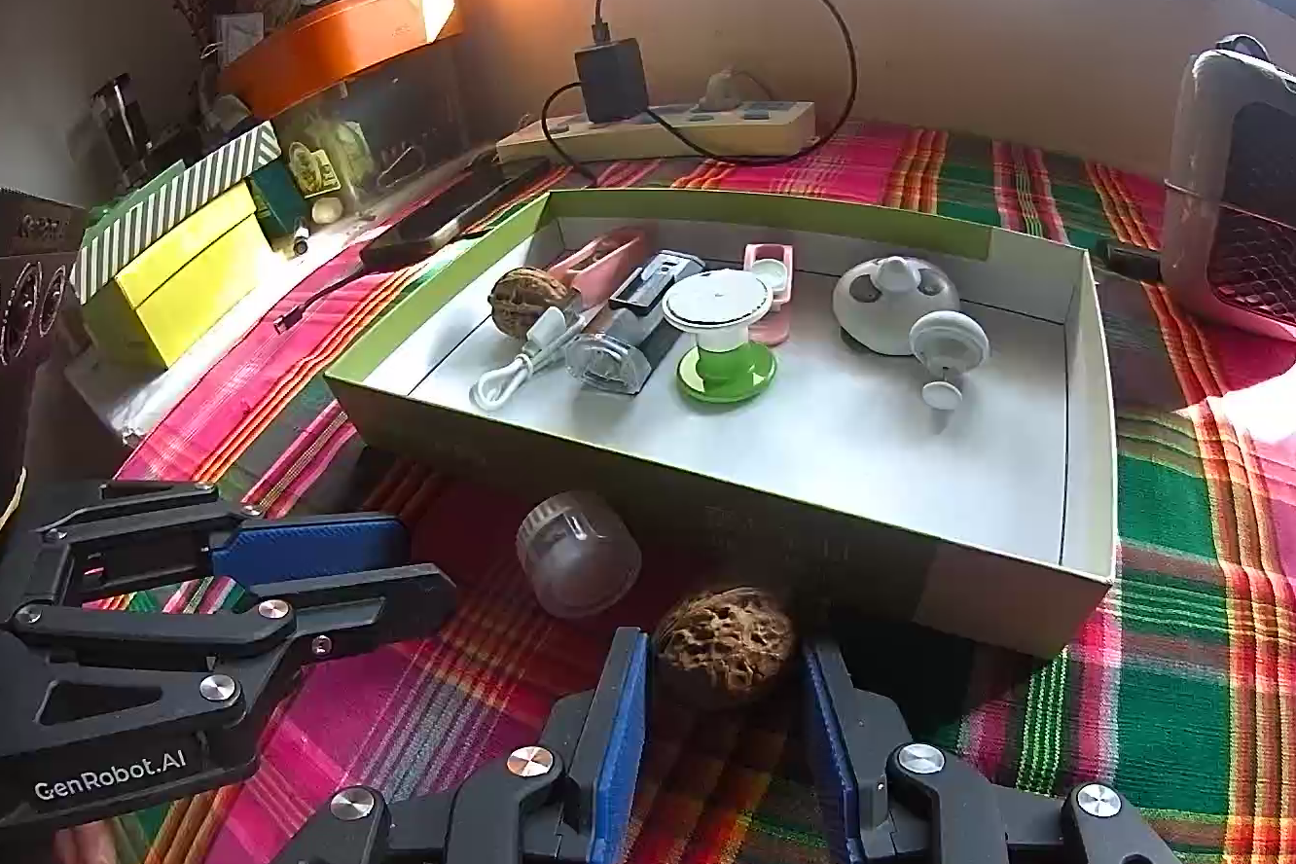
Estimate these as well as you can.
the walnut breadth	1.1 inches
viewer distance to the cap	5.1 inches
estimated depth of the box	4.5 inches
